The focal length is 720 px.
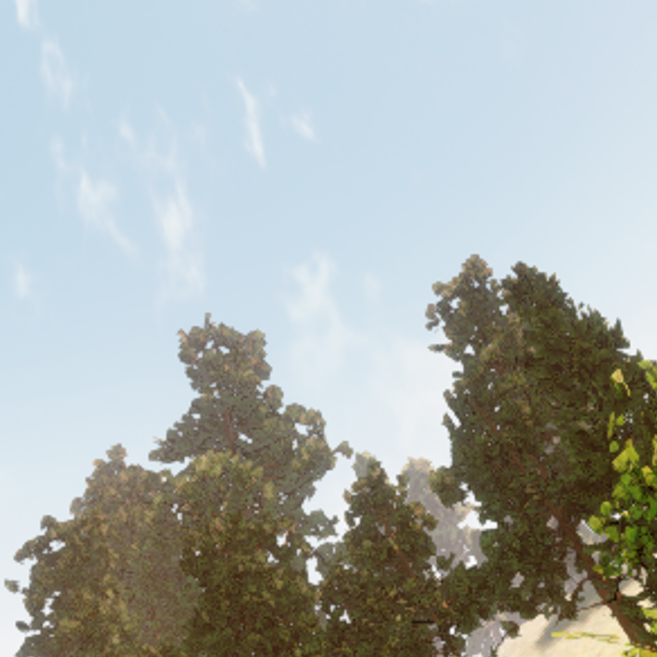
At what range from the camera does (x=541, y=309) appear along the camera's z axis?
43.9m

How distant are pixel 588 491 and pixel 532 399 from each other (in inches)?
514

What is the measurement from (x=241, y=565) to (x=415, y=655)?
1222 cm

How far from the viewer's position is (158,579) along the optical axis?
67.2 meters

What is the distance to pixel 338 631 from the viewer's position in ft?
150

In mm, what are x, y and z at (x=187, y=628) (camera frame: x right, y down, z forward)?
(-8332, 18036, 44137)

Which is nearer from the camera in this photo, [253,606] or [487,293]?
[253,606]

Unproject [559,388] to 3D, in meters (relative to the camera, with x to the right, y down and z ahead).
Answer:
(14.53, 3.83, 44.61)

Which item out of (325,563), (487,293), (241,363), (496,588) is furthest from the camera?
(241,363)

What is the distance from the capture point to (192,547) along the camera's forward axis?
1807 inches

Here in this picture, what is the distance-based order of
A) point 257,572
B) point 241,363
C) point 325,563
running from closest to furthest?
point 257,572 → point 325,563 → point 241,363

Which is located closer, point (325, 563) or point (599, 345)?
point (599, 345)

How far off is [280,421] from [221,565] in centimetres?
2640

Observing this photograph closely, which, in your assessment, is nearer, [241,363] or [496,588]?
[496,588]

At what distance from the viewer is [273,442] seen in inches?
2758

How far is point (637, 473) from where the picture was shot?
550 inches

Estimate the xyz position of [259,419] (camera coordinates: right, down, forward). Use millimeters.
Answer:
(-6808, 9303, 73409)

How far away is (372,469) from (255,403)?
24.6 m

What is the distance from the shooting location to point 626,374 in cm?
3950

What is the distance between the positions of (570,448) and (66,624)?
3407 centimetres

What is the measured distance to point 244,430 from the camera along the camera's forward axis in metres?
79.4

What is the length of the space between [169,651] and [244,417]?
115ft

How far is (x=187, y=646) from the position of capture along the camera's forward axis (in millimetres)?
44070
